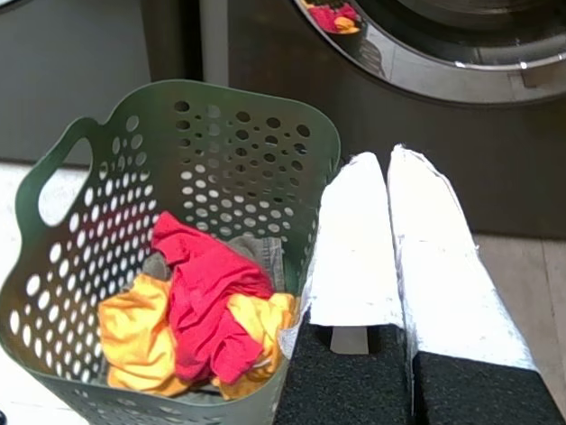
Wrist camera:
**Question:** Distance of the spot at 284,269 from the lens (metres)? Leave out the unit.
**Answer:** 0.894

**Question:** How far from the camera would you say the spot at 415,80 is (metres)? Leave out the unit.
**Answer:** 0.730

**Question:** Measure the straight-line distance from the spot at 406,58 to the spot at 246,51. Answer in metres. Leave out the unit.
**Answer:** 0.212

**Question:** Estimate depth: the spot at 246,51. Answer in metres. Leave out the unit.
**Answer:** 0.770

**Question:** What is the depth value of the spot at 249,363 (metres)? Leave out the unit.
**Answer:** 0.659

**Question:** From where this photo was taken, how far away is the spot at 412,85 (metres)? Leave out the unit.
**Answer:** 0.734

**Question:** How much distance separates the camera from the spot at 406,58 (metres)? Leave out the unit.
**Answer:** 0.705

